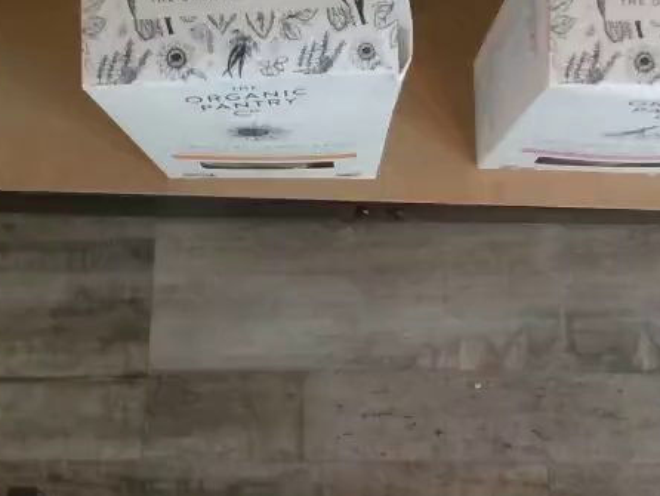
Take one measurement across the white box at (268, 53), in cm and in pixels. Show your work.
Actual size ≈ 12.3 cm
Edges: (83, 53), (410, 53)
Apparent size = 410 − 83 = 327 px
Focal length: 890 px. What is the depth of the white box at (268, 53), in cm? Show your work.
Distance from the camera = focal length × actual size / apparent size = 890 × 12.3 / 327 = 33.5 cm
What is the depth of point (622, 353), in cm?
56.3
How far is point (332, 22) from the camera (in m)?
0.33
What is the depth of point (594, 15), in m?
0.34
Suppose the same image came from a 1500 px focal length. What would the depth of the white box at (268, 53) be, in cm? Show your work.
Distance from the camera = focal length × actual size / apparent size = 1500 × 12.3 / 327 = 56.4 cm
